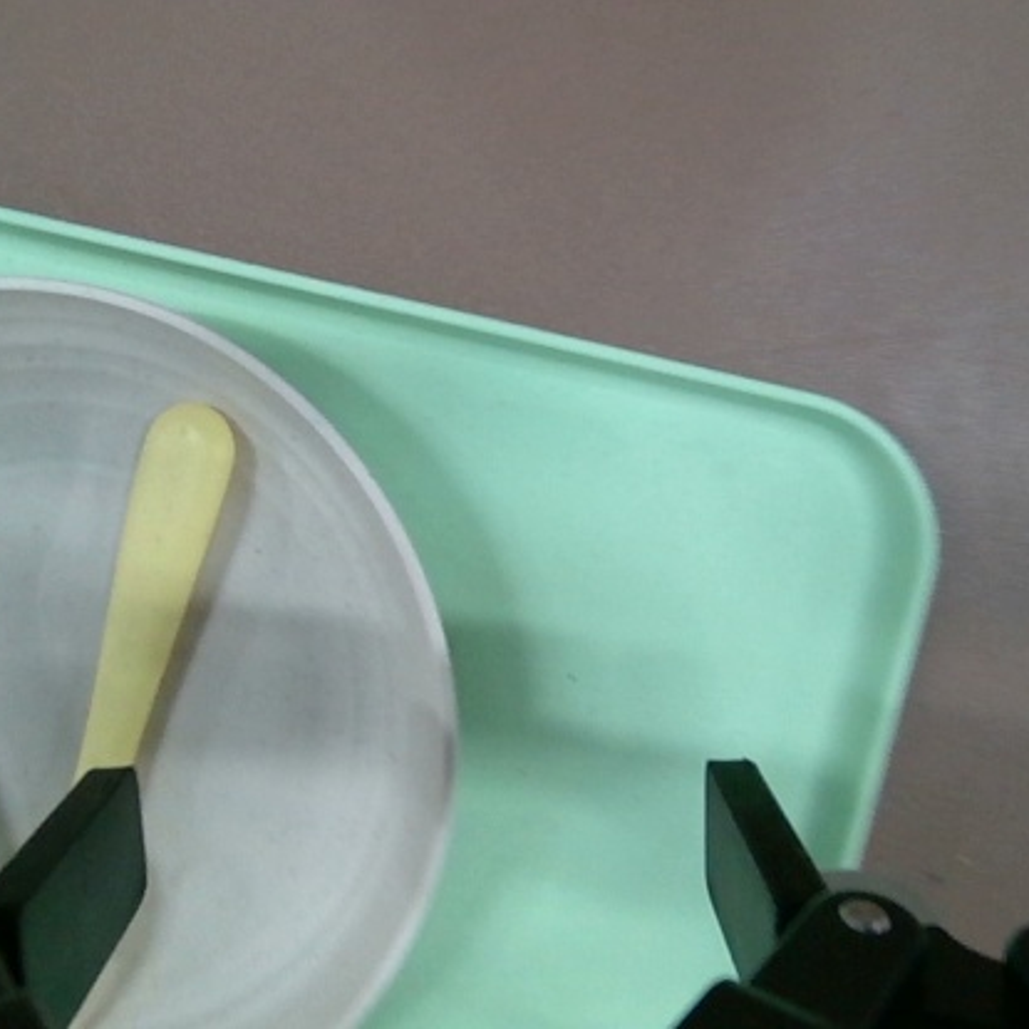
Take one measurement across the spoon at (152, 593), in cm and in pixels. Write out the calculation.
Actual size ≈ 1.8 cm
Edges: (112, 584), (186, 602)
Size in the image = √((186 - 112)² + (602 - 584)²) = 76 px
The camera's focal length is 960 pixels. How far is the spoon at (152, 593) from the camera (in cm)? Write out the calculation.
Distance = focal length × actual size / size in the image = 960 × 1.8 / 76 = 22.7 cm
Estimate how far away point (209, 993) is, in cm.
23.4
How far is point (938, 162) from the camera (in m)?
0.222
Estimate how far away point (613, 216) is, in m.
0.226
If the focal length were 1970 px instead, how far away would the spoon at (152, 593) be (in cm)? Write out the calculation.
Distance = focal length × actual size / size in the image = 1970 × 1.8 / 76 = 46.7 cm
